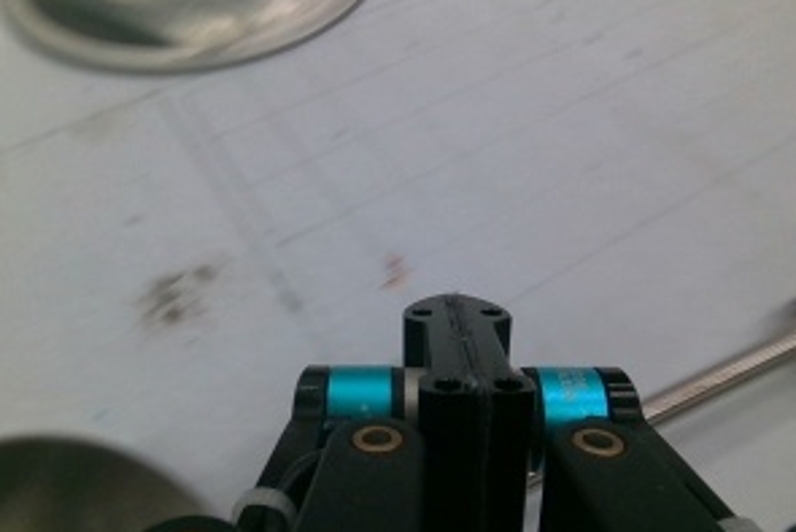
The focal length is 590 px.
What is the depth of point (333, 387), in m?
0.08
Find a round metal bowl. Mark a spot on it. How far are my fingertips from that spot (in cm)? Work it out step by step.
Where the fingertips would meet: at (447, 351), depth ≈ 11.2 cm
Round metal bowl: at (157, 33), depth ≈ 20.0 cm
Forward = object depth - fingertip depth = 20.0 - 11.2 = 8.8 cm
Right of the fingertips ≈ -9.1 cm
Down from the fingertips ≈ -10.4 cm
Total distance = √(forward² + right² + down²) = √(8.8² + (-9.1)² + (-10.4)²) = 16.4 cm
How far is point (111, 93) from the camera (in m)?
0.18
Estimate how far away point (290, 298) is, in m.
0.14
